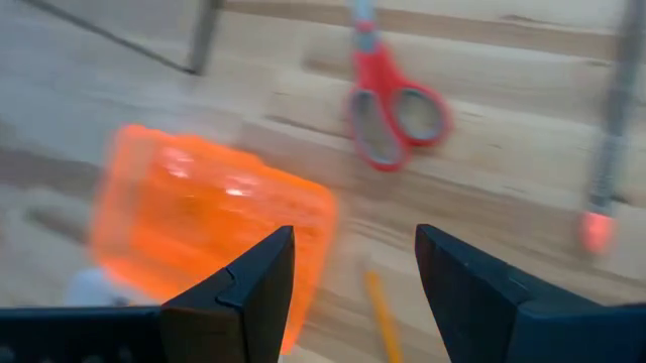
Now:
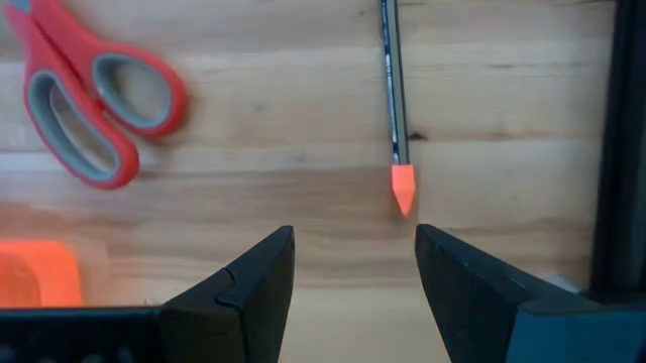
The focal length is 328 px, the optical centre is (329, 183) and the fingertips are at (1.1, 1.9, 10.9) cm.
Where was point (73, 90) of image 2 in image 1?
[379, 105]
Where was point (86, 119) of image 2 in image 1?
[381, 124]
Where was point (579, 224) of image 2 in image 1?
out of view
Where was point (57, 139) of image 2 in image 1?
[361, 132]
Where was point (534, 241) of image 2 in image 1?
out of view
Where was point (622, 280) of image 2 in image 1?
out of view
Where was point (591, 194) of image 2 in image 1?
out of view
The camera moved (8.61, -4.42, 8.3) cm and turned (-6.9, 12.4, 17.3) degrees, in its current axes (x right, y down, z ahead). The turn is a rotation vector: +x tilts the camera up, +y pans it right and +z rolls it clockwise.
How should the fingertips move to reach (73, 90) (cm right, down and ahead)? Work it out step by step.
Same point in image 1: (379, 105)
Lens distortion: small
With the camera's turn undone = (379, 105) rotated by (6.9, -12.4, -17.3) degrees = (277, 61)
Disparity in x = 277 - 73 = 204 px
Pixels from centre = 277 - 329 = -52 px
Depth = (focal length * move right - pixels from centre * move ahead) / disparity = (328 * 8.61 - (-52) * 8.3) / 204 = (2824.08 - (-431.6)) / 204 = 3255.68 / 204 = 16.0 cm
Right of the camera ~ -12.7 cm
Down from the camera ~ -4.6 cm
Offset = (right, down, depth) - fingertips = (-12.7, -4.6, 16.0) - (1.1, 1.9, 10.9) = (-13.8, -6.5, 5.1) cm
Is that point where the fingertips would close? no
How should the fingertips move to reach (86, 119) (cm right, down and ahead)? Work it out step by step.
Same point in image 1: (381, 124)
Lens distortion: small
With the camera's turn undone = (381, 124) rotated by (6.9, -12.4, -17.3) degrees = (285, 80)
Disparity in x = 285 - 86 = 199 px
Pixels from centre = 285 - 329 = -44 px
Depth = (focal length * move right - pixels from centre * move ahead) / disparity = (328 * 8.61 - (-44) * 8.3) / 199 = (2824.08 - (-365.2)) / 199 = 3189.28 / 199 = 16.0 cm
Right of the camera ~ -12.1 cm
Down from the camera ~ -3.2 cm
Offset = (right, down, depth) - fingertips = (-12.1, -3.2, 16.0) - (1.1, 1.9, 10.9) = (-13.2, -5.1, 5.1) cm
Is that point where the fingertips would close? no
